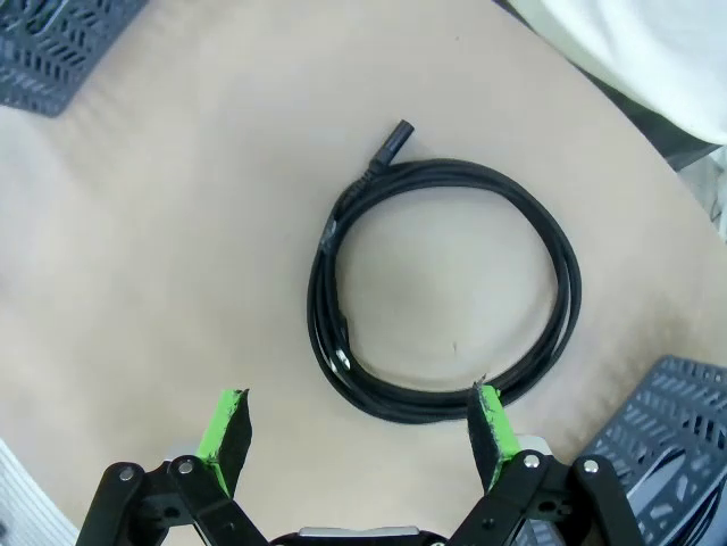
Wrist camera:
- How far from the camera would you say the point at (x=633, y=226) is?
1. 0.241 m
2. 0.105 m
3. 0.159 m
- 1. 0.241 m
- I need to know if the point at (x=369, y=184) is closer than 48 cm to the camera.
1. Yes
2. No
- 1. Yes
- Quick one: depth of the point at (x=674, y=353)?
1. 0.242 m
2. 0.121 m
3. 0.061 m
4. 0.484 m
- 1. 0.242 m
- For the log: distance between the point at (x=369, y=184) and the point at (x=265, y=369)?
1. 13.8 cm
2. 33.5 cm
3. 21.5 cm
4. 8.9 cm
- 1. 13.8 cm
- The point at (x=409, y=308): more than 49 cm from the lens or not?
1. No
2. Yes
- 1. No
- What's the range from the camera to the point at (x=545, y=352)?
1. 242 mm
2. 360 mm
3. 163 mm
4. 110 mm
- 1. 242 mm
